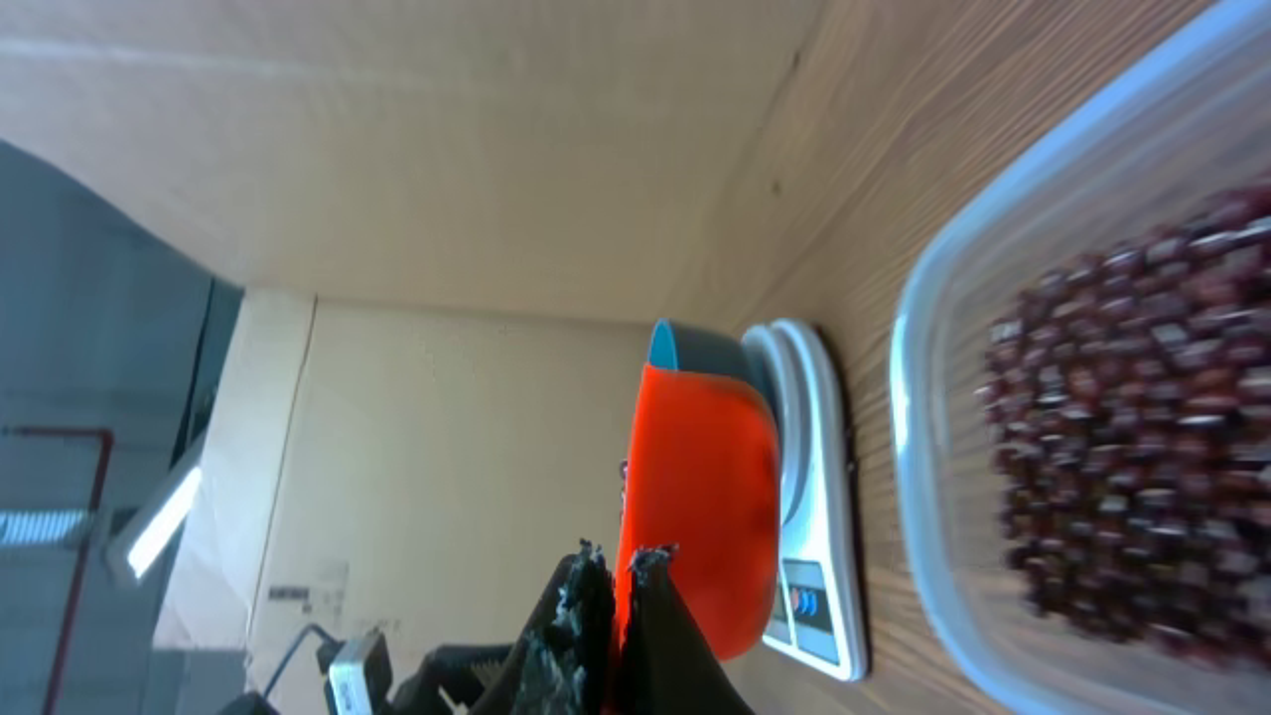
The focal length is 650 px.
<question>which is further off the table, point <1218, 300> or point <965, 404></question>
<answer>Point <965, 404>.</answer>
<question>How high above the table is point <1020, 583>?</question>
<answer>5.3cm.</answer>
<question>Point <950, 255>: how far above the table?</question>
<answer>7.4cm.</answer>
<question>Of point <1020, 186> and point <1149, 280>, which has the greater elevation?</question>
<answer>Point <1020, 186>.</answer>
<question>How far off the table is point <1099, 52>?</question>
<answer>0.0cm.</answer>
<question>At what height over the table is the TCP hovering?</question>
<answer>16.1cm.</answer>
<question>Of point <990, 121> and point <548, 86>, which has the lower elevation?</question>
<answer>Point <990, 121>.</answer>
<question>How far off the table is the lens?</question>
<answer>17.3cm.</answer>
